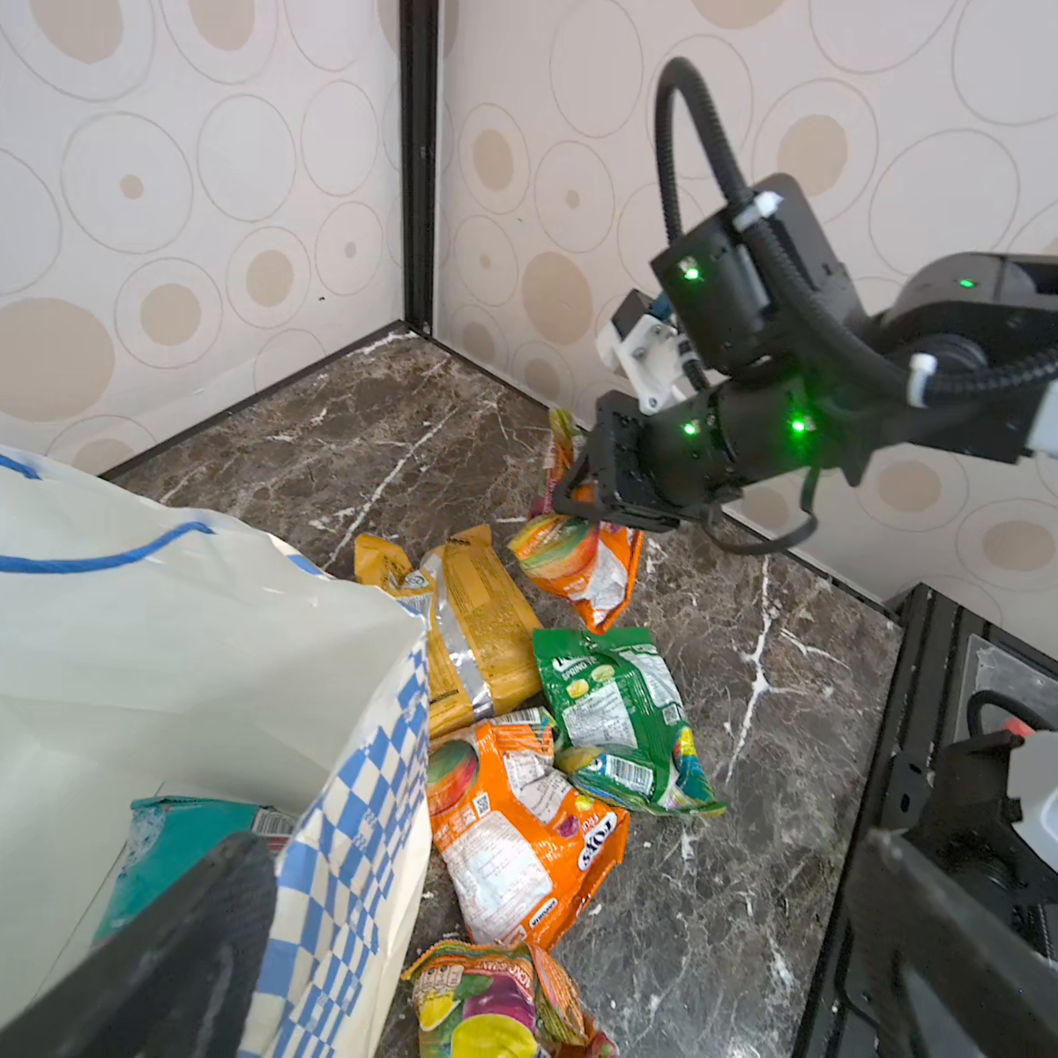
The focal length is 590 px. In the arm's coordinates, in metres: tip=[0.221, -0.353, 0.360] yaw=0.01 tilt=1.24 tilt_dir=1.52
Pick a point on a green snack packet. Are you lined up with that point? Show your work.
Green snack packet: at (625, 736)
Going straight down, the gripper lands at: (465, 1056)
Error right in the picture ≈ 0.103 m
Error up in the picture ≈ 0.179 m
Picture right, in the arm's axes = (cos(yaw), sin(yaw)) = (cos(0.01), sin(0.01)) = (1.000, 0.010)
Picture up, in the arm's axes = (-sin(yaw), cos(yaw)) = (-0.010, 1.000)
Move = error right × picture right + error up × picture up = 0.103 × (1.000, 0.010) + 0.179 × (-0.010, 1.000) = (0.101, 0.180) m
Goal = tip + move = (0.221, -0.353) + (0.101, 0.180) = (0.322, -0.173) m
Length of the move = √(0.101² + 0.180²) = 0.206 m
Lined up (within 0.02 m)? 0.206 ≥ 0.02, so no
